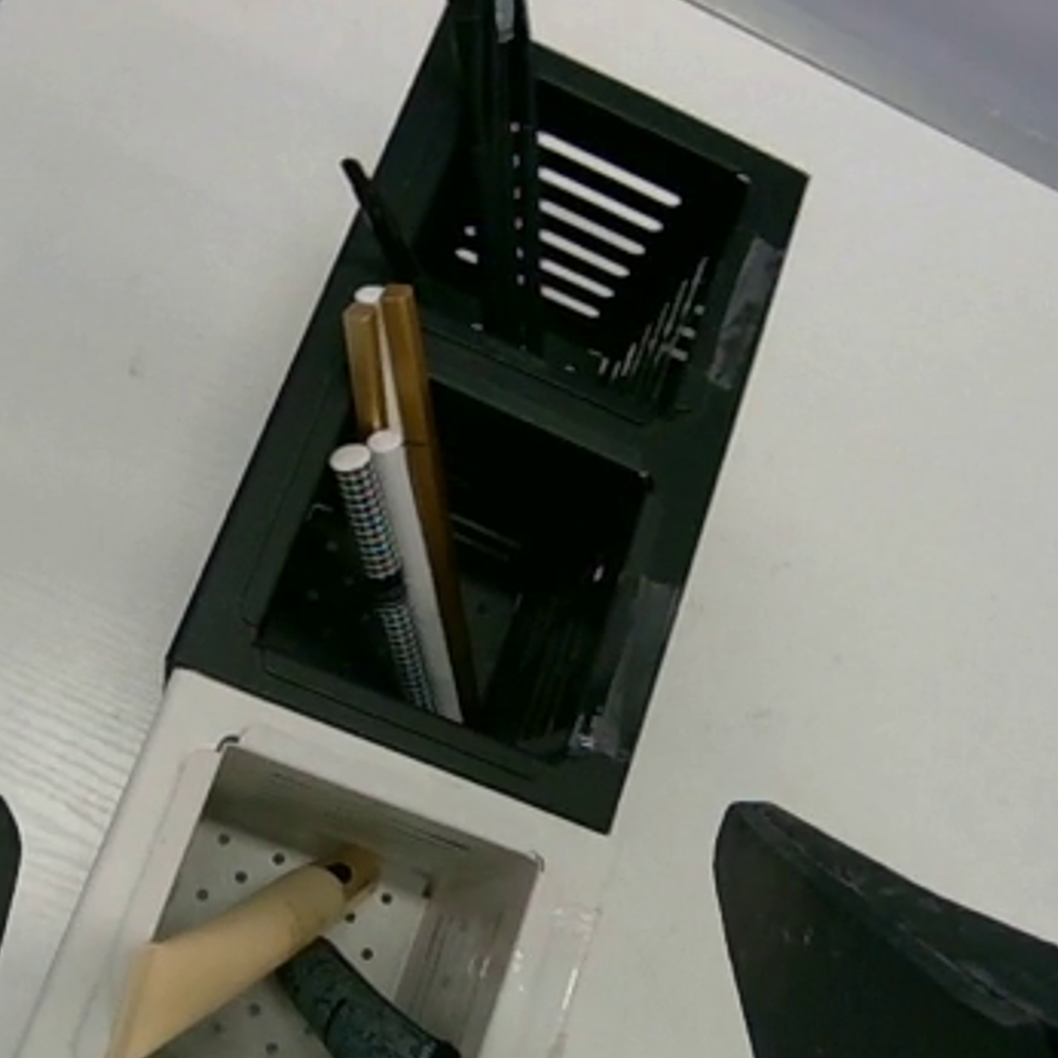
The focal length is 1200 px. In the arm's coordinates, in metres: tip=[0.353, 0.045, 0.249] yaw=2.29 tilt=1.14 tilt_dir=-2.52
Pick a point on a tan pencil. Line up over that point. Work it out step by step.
Tan pencil: pixel (417, 423)
Where the gripper would land: (258, 897)
Offset right in the image: about 0.030 m
Offset up in the image: about 0.108 m
Image right, in the arm's axes = (cos(yaw), sin(yaw)) = (cos(2.29), sin(2.29)) = (-0.659, 0.752)
Image up, in the arm's axes = (-sin(yaw), cos(yaw)) = (-0.752, -0.659)
Move = offset right * image right + offset up * image up = 0.030 * (-0.659, 0.752) + 0.108 * (-0.752, -0.659) = (-0.101, -0.049) m
Target = tip + move = (0.353, 0.045) + (-0.101, -0.049) = (0.252, -0.004) m
Length of the move = sqrt((-0.101)^2 + (-0.049)^2) = 0.112 m
Lined up before the move (within 0.02 m)? 0.112 >= 0.02, so no
